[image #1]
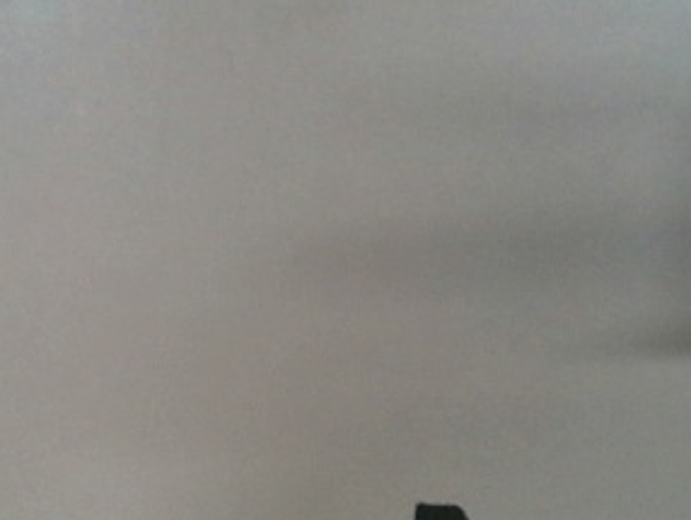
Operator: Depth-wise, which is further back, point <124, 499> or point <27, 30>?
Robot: point <124, 499>
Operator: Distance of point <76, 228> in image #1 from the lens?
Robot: 0.585 meters
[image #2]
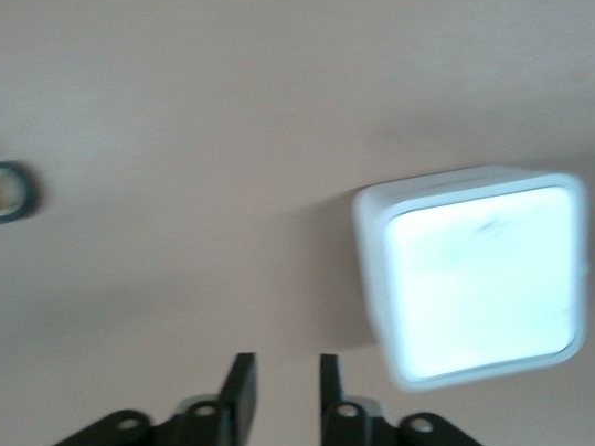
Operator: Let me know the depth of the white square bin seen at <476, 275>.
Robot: 0.300 meters
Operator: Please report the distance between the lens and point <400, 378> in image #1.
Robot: 0.641 meters
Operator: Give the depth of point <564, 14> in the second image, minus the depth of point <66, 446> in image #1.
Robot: -0.248 meters
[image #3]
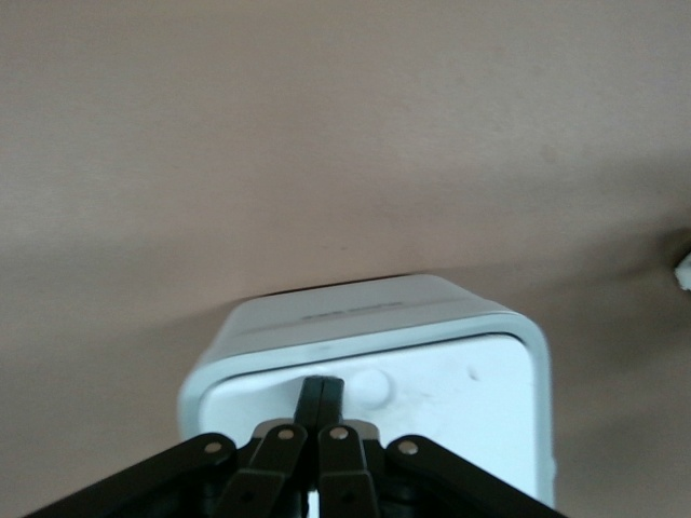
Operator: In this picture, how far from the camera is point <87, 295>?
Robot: 0.255 meters
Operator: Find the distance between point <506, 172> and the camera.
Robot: 0.276 meters
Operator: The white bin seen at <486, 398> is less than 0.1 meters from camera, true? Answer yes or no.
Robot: no
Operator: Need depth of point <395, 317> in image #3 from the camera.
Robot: 0.185 meters
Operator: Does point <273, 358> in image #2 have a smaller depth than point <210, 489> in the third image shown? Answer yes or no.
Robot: no
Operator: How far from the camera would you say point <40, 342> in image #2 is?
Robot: 0.426 meters
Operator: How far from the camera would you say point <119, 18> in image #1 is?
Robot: 0.555 meters
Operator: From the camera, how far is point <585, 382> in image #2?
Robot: 0.458 meters
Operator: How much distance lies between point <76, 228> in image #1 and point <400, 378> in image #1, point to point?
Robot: 0.236 meters
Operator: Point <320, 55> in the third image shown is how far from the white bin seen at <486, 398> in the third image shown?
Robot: 0.209 meters
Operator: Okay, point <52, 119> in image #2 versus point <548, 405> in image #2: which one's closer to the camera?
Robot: point <52, 119> in image #2
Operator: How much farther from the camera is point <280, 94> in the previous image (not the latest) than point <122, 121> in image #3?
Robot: 0.141 meters
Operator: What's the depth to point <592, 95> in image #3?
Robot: 0.274 meters
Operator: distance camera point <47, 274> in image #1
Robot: 0.590 meters
